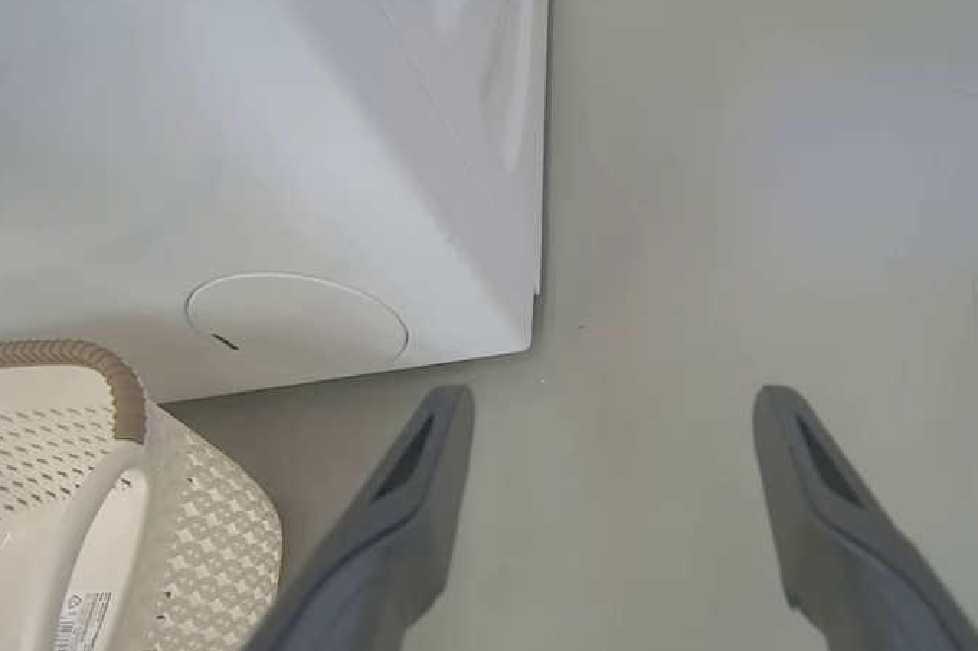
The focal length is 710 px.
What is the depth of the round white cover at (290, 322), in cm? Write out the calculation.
Real span ≈ 10.6 cm
Edges: (194, 291), (398, 357)
Span in the image = √((398 − 194)² + (357 − 291)²) = 214 px
Distance = focal length × real span ÷ span in the image = 710 × 10.6 ÷ 214 = 35.2 cm
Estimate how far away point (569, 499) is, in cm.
36.2
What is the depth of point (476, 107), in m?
0.36
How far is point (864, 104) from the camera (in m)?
0.46
